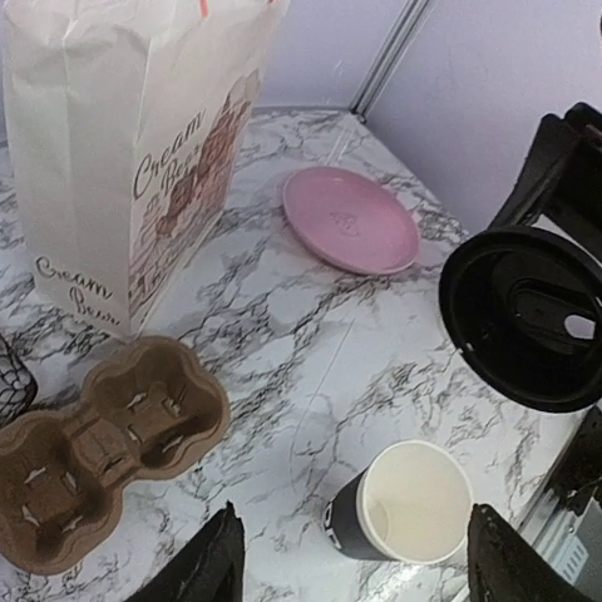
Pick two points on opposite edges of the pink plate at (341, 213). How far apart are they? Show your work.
Actual size ≈ 19.5 cm
Edges: (285, 189), (417, 255)
Apparent size = sqrt((417 - 285)^2 + (255 - 189)^2) = 148 px
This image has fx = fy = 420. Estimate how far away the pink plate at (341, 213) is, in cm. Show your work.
Distance = focal length * actual size / apparent size = 420 * 19.5 / 148 = 55.3 cm
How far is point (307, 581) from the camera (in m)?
0.293
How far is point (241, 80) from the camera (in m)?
0.295
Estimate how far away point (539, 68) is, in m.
0.584
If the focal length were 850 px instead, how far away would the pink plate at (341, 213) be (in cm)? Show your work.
Distance = focal length * actual size / apparent size = 850 * 19.5 / 148 = 112.0 cm
